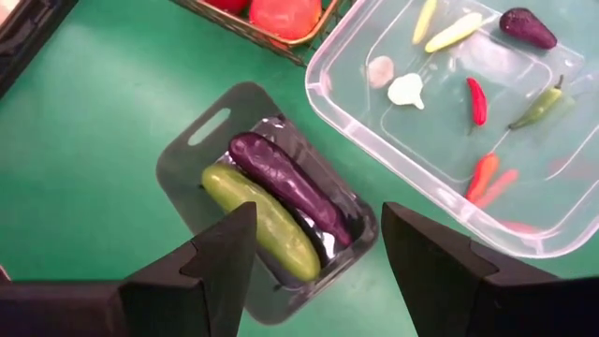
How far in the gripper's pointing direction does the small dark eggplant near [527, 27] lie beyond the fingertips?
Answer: Approximately 24 centimeters
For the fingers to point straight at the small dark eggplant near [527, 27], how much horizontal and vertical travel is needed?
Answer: Right: 22 centimeters, up: 8 centimeters
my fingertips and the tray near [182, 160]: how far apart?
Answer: Approximately 26 centimeters
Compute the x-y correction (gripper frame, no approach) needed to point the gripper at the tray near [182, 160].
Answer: Left: 13 centimeters, down: 5 centimeters
